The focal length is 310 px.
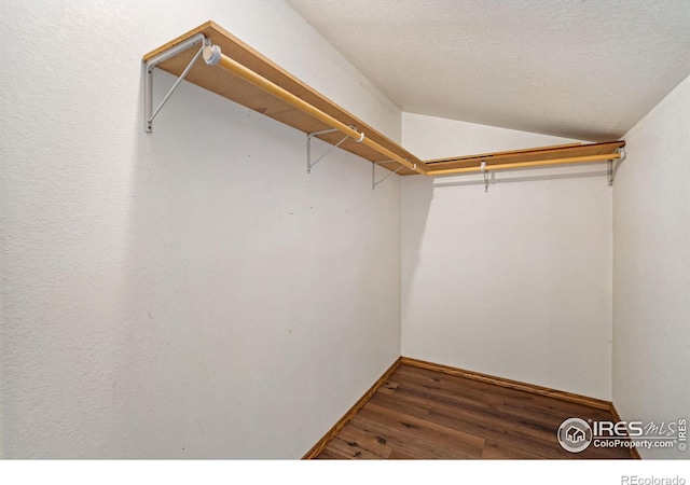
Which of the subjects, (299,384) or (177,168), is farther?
(299,384)

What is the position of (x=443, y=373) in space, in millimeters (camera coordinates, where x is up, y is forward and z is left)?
(-1231, 2900, -927)

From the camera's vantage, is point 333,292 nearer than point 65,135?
No

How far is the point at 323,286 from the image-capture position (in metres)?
1.91

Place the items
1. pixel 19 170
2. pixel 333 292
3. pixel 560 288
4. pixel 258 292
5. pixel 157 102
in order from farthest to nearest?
pixel 560 288 > pixel 333 292 > pixel 258 292 > pixel 157 102 > pixel 19 170

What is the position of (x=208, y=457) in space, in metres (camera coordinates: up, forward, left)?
(-0.85, 1.22, 0.54)

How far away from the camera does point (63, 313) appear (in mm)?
836

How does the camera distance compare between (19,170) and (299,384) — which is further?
(299,384)

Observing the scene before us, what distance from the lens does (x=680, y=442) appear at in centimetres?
132

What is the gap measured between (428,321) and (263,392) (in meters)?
1.93

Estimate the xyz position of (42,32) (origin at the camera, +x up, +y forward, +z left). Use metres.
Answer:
(0.54, 0.80, 0.79)

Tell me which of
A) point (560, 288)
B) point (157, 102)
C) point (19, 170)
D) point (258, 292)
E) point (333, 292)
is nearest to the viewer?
point (19, 170)

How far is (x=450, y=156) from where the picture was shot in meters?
2.81

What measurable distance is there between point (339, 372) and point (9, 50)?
2036mm

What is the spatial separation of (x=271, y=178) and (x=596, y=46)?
1.41 m

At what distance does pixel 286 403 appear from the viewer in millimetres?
1606

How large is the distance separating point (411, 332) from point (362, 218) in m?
1.39

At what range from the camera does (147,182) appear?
3.34 ft

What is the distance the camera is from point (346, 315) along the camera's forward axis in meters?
2.15

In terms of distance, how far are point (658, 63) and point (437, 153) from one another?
5.65 feet

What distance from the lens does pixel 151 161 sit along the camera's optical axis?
40.6 inches

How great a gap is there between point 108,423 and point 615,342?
9.75 feet

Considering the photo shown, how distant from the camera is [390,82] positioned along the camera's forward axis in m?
2.25
